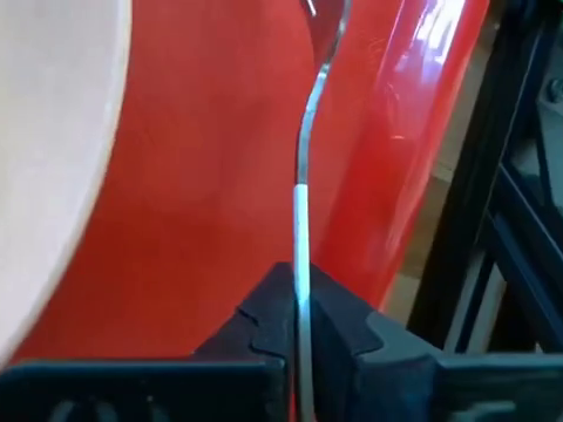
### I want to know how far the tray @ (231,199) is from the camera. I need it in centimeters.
It's 12.6 centimeters away.

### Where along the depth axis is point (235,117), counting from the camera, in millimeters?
About 123 millimeters from the camera.

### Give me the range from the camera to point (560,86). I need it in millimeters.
Estimated at 156 millimeters.

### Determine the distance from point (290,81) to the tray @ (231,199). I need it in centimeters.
It comes to 4.4 centimeters.

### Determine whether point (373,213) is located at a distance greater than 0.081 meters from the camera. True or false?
true

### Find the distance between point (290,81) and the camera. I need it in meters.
The depth is 0.129 meters.

